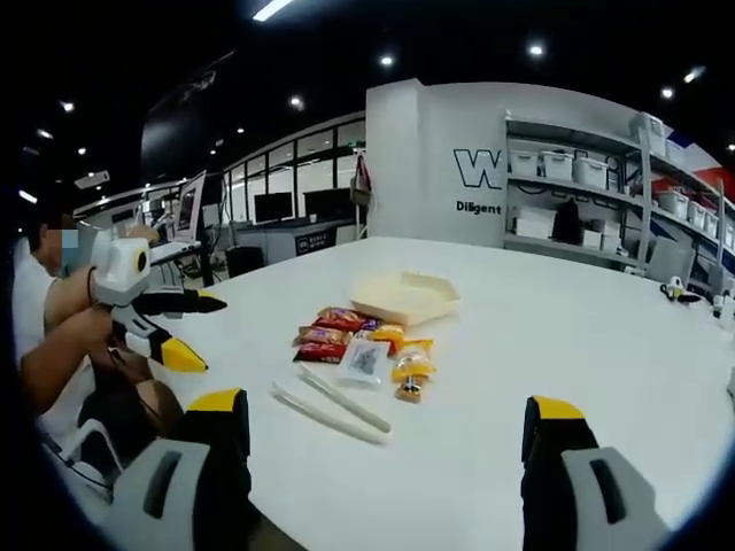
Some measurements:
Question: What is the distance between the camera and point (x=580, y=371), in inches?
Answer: The depth is 9.5 in.

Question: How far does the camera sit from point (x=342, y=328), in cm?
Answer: I'd say 36.5 cm.

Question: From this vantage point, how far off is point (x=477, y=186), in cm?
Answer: Maybe 239.8 cm.

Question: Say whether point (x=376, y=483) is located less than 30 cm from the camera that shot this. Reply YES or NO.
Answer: YES

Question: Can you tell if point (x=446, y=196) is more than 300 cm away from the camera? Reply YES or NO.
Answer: NO

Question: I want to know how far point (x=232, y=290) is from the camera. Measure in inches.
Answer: 22.5 in.

